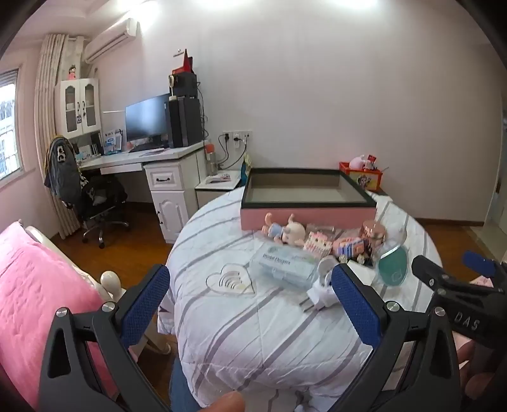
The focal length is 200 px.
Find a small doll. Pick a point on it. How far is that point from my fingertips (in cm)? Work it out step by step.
Where the fingertips would meet: pixel (248, 259), depth ≈ 13.1 cm
Small doll: pixel (293, 234), depth ≈ 32.4 cm
Forward = object depth - fingertip depth = 32.4 - 13.1 = 19.3 cm
Right of the fingertips ≈ 7.5 cm
Down from the fingertips ≈ 0.8 cm
Distance = √(forward² + right² + down²) = √(19.3² + 7.5² + 0.8²) = 20.7 cm
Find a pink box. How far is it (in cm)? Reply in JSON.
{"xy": [319, 196], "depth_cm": 50.7}
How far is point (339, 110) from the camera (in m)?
1.296
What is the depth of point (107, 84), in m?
1.477
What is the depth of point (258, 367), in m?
0.162
